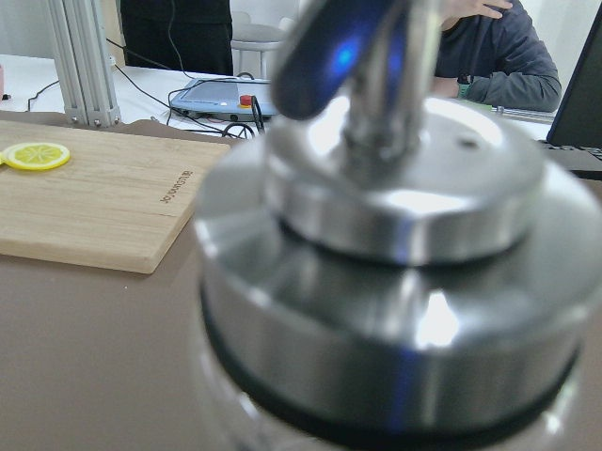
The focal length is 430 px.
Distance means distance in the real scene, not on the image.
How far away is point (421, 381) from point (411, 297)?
0.020 meters

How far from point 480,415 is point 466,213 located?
5.4cm

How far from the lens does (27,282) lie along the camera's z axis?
0.339 metres

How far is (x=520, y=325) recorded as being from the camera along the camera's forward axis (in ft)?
0.339

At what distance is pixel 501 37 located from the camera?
1.139 metres

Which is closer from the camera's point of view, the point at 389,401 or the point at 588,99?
the point at 389,401

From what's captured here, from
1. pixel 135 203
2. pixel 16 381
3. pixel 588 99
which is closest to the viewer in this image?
pixel 16 381

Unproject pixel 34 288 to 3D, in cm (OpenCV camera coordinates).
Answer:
(-20.5, 5.0, 33.3)

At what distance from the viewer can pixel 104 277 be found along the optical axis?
34.9 cm

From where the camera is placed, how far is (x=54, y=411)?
0.823 ft

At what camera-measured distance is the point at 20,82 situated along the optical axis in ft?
3.689

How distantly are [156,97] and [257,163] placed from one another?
1012 mm

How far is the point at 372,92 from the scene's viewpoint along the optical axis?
0.104 metres

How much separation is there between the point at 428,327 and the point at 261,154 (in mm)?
72

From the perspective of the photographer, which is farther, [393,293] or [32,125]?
[32,125]

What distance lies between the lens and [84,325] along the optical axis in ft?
1.002

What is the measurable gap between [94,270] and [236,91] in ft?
2.457

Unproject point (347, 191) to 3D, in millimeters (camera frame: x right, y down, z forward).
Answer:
(11, -8, 104)

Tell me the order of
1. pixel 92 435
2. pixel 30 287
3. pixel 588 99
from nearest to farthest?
pixel 92 435, pixel 30 287, pixel 588 99

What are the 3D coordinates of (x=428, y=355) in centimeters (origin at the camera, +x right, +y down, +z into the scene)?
(2.9, 3.0, 9.9)

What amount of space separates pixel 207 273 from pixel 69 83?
0.569 m

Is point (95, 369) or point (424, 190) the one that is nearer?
point (424, 190)

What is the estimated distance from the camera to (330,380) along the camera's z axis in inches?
4.23
